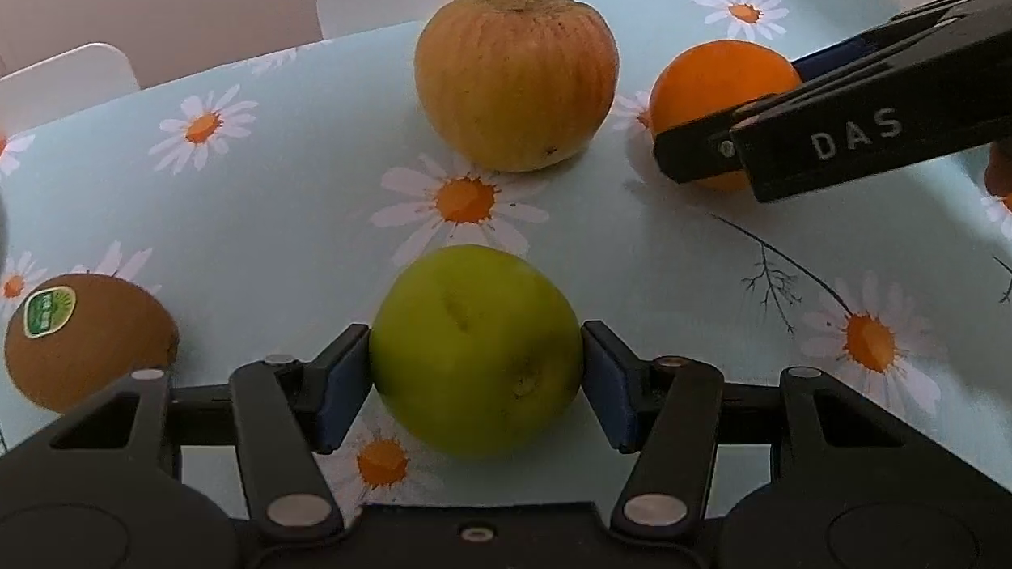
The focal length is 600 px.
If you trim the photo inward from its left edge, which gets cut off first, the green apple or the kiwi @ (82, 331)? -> the kiwi
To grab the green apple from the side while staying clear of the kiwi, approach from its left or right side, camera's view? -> right
